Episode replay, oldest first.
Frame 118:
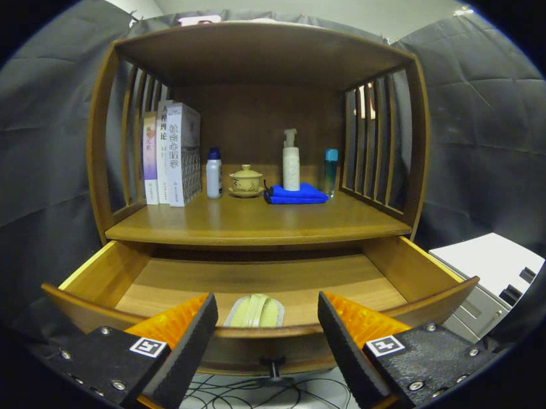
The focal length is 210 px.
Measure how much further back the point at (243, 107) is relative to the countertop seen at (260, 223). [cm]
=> Around 20.2 centimeters.
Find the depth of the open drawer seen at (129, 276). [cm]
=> Around 30.1 centimeters.
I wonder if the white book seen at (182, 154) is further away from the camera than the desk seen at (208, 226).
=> Yes.
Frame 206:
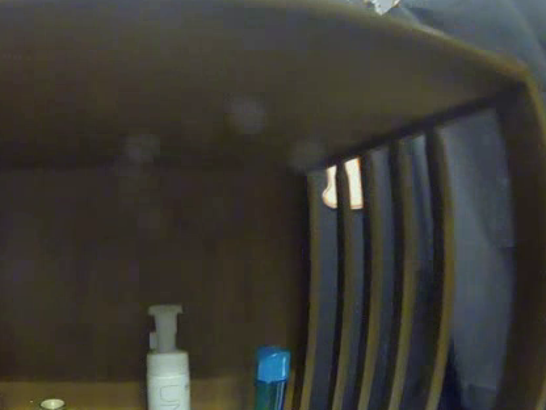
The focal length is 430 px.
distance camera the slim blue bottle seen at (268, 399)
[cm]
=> Around 40.1 centimeters.
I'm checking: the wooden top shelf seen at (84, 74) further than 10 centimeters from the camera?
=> Yes.
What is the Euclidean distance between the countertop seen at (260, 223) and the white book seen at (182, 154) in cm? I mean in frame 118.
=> Around 23.6 centimeters.
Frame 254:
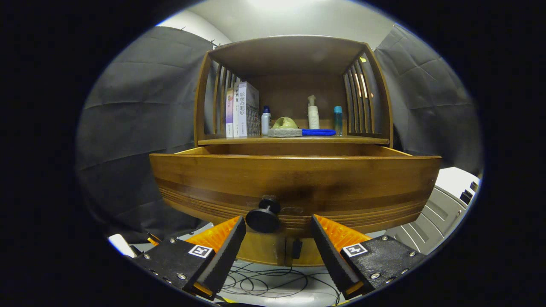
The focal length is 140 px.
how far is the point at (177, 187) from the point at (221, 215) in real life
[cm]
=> Around 10.0 centimeters.
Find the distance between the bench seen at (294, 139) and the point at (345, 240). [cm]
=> Around 26.6 centimeters.
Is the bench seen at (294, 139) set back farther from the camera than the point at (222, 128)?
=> No.
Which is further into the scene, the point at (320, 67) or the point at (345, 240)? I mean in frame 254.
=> The point at (320, 67).
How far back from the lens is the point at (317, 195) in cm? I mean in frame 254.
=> Around 15.0 centimeters.
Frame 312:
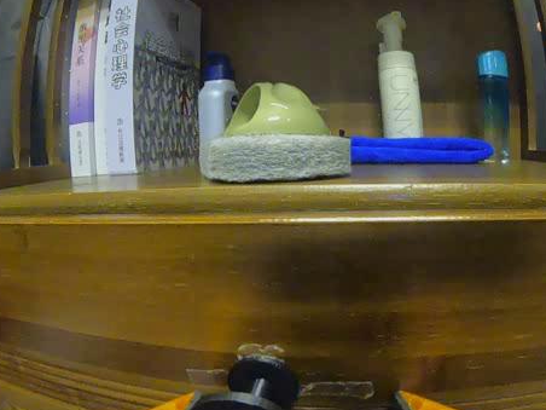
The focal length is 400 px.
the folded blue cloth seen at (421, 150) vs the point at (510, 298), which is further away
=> The folded blue cloth seen at (421, 150).
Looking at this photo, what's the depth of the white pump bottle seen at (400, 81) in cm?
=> Around 39.3 centimeters.
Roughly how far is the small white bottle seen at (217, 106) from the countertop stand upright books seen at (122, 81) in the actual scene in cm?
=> Around 10.0 centimeters.
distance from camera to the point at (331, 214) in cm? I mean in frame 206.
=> Around 49.9 centimeters.
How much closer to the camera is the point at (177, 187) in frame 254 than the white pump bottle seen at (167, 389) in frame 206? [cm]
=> 16.6 centimeters.
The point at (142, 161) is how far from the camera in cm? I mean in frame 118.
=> Around 39.5 centimeters.
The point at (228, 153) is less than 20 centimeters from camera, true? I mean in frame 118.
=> No.
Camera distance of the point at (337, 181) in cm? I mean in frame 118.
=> Around 65.6 centimeters.
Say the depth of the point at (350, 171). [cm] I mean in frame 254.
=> Around 13.5 centimeters.
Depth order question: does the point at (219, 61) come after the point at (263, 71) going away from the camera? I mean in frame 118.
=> No.
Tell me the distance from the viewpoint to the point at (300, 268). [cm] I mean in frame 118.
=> Around 40.5 centimeters.
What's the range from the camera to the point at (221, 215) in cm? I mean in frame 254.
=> Around 19.4 centimeters.
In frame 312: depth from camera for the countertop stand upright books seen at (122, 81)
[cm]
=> Around 34.2 centimeters.
